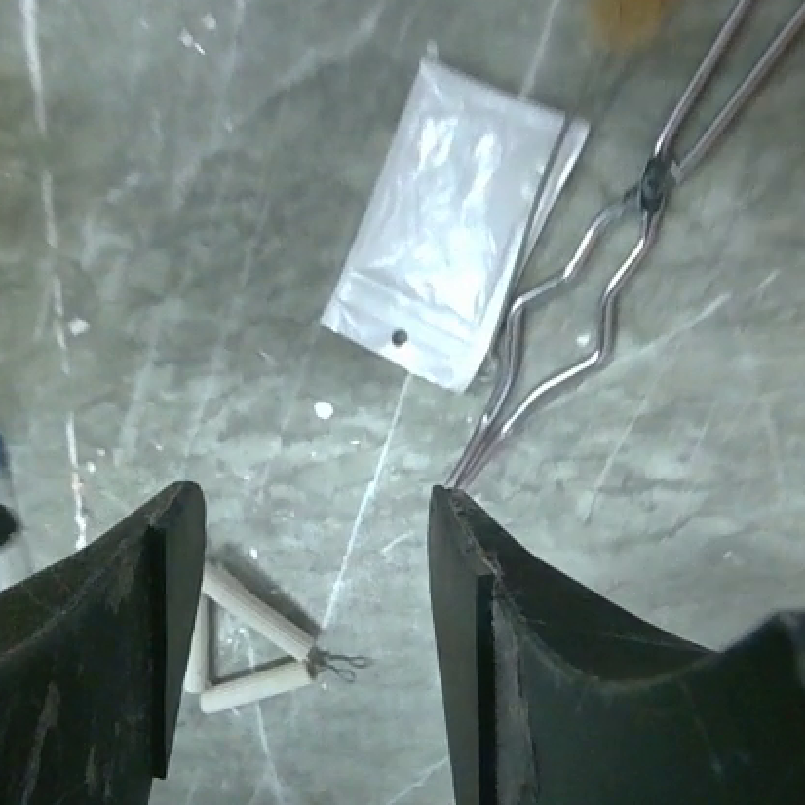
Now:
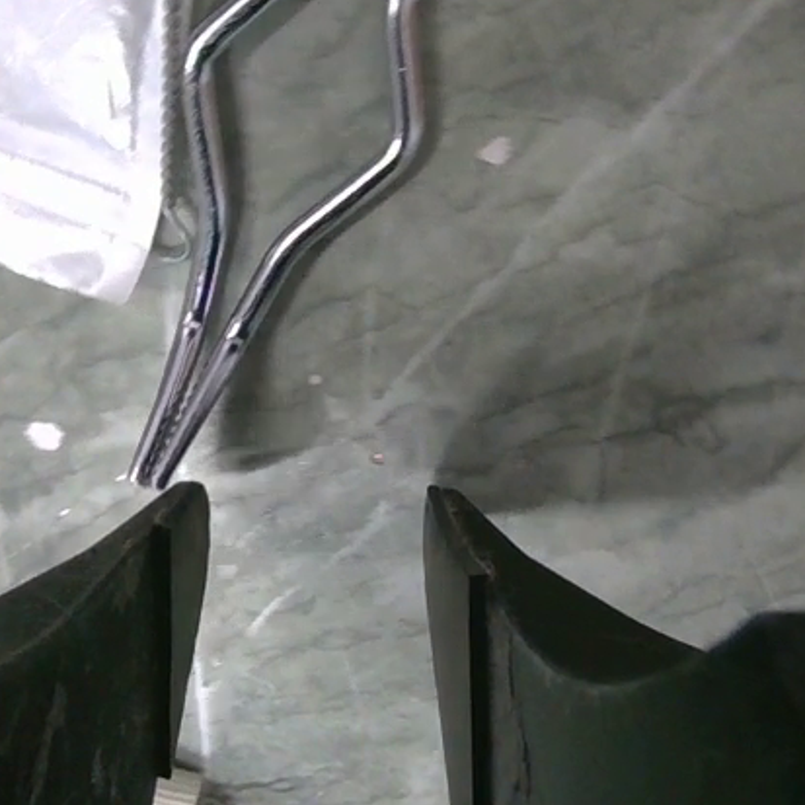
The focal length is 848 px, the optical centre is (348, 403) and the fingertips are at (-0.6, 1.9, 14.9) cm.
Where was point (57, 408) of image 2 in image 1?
[336, 397]
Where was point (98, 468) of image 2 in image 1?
[341, 434]
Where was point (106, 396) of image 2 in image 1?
[364, 398]
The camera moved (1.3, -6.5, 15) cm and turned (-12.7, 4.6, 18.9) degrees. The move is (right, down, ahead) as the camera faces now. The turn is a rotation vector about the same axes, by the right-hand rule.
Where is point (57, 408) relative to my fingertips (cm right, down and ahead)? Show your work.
Same point in image 1: (336, 397)
Lens distortion: small
With the camera's turn undone = (336, 397) rotated by (12.7, -4.6, -18.9) degrees = (235, 224)
Disparity in y = 224 − 408 = -184 px
Pixels from centre = 224 − 403 = -179 px
Depth = (focal length × move down − pixels from centre × move ahead) / disparity = (848 × (-6.5) − (-179) × 15) / (-184) = (-5512 − (-2685)) / (-184) = -2827 / (-184) = 15.4 cm
Right of the camera = (x − centre x) × depth / focal length = (57 − 348) × 15.4 / 848 = -5.3 cm
Down from the camera = (y − centre y) × depth / focal length = (408 − 403) × 15.4 / 848 = 0.1 cm
Offset = (right, down, depth) − fingertips = (-5.3, 0.1, 15.4) − (-0.6, 1.9, 14.9) = (-4.7, -1.8, 0.5) cm
Between the fingers? no
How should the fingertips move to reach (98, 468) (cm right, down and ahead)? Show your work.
Same point in image 1: (341, 434)
Lens distortion: small
With the camera's turn undone = (341, 434) rotated by (12.7, -4.6, -18.9) degrees = (252, 259)
Disparity in y = 259 − 468 = -209 px
Pixels from centre = 259 − 403 = -144 px
Depth = (focal length × move down − pixels from centre × move ahead) / disparity = (848 × (-6.5) − (-144) × 15) / (-209) = (-5512 − (-2160)) / (-209) = -3352 / (-209) = 16.0 cm
Right of the camera = (x − centre x) × depth / focal length = (98 − 348) × 16.0 / 848 = -4.7 cm
Down from the camera = (y − centre y) × depth / focal length = (468 − 403) × 16.0 / 848 = 1.2 cm
Offset = (right, down, depth) − fingertips = (-4.7, 1.2, 16.0) − (-0.6, 1.9, 14.9) = (-4.1, -0.7, 1.1) cm
Between the fingers? maybe
